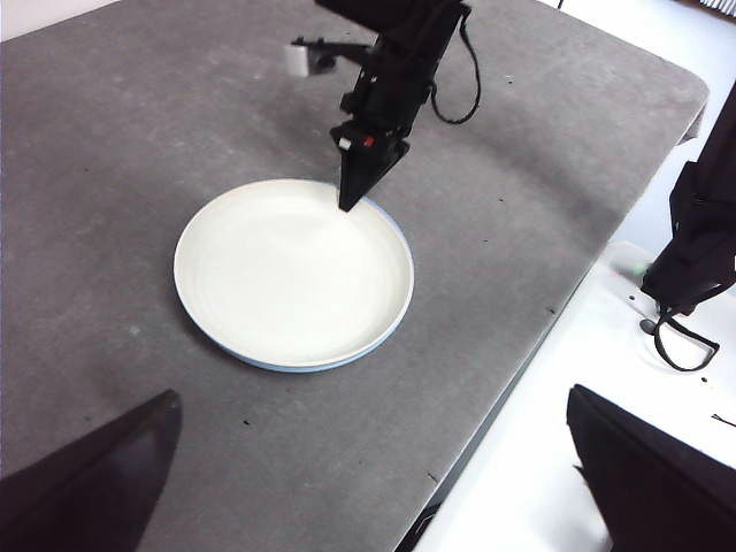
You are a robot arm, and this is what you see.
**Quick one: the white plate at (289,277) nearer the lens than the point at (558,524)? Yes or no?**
no

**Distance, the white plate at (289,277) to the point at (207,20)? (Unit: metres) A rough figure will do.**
Roughly 0.51 m in a straight line.

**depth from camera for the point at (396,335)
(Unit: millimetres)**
499 mm or so.

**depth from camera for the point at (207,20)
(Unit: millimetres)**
Its depth is about 790 mm.

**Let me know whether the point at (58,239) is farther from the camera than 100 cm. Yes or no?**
no

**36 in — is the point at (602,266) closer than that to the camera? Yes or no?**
yes

